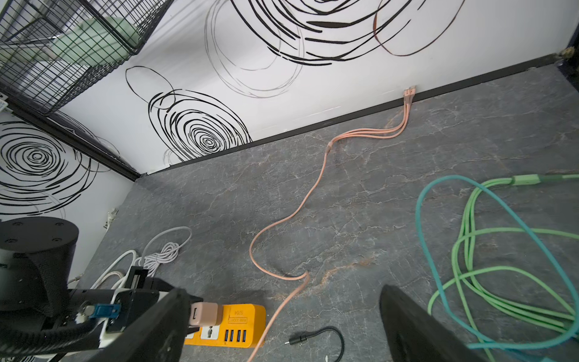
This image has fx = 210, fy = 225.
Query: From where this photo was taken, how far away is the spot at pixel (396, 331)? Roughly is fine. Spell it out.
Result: Eight centimetres.
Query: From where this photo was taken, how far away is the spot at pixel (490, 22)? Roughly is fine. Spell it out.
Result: Thirty-two centimetres.
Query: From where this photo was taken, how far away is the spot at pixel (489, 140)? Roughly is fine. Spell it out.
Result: Thirty centimetres.
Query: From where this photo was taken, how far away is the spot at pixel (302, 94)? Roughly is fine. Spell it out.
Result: Forty-six centimetres.
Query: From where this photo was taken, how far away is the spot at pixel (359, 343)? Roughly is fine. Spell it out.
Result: Twenty-five centimetres.
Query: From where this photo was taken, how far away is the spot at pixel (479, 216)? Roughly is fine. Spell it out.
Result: Twenty-six centimetres.
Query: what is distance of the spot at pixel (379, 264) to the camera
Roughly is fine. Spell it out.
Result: Twenty-eight centimetres.
